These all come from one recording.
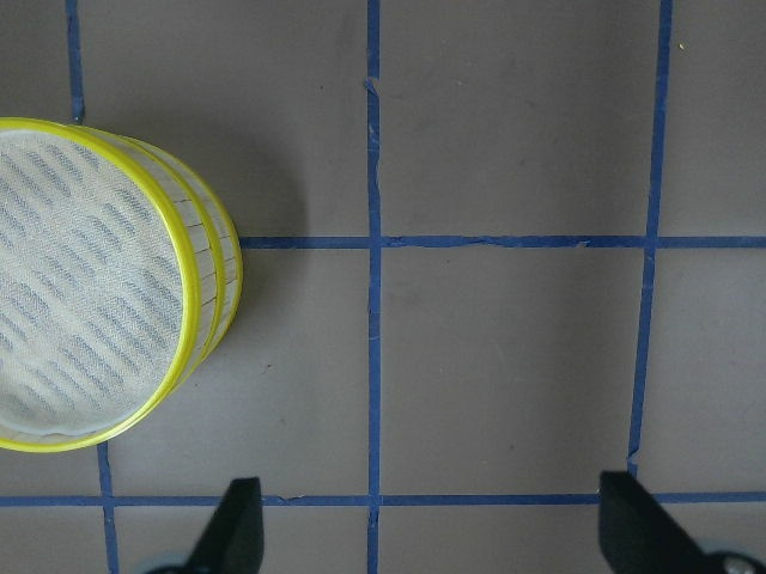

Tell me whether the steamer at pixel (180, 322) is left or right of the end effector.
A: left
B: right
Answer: A
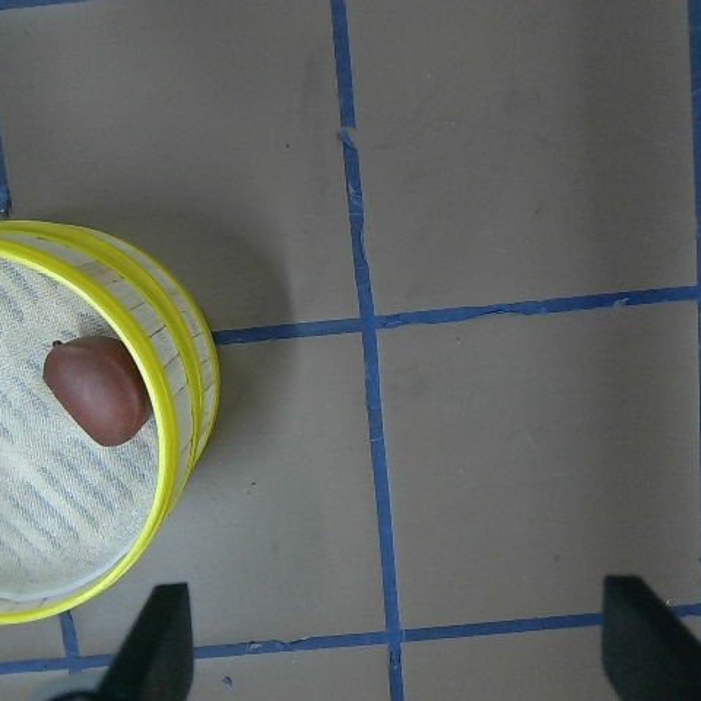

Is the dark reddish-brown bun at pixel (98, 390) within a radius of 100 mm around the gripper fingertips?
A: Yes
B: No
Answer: B
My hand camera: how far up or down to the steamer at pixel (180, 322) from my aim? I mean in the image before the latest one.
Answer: 8 mm up
